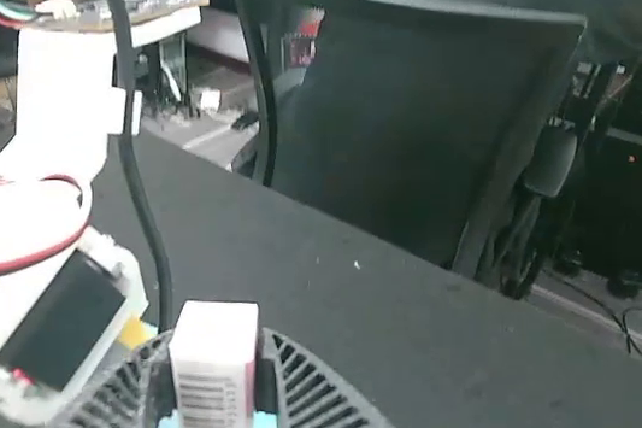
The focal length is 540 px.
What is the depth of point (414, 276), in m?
0.49
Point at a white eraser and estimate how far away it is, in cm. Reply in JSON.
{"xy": [217, 420], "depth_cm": 12.5}
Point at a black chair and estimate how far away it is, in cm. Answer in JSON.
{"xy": [412, 100], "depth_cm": 61.9}
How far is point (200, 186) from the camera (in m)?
0.58
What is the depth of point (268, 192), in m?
0.58
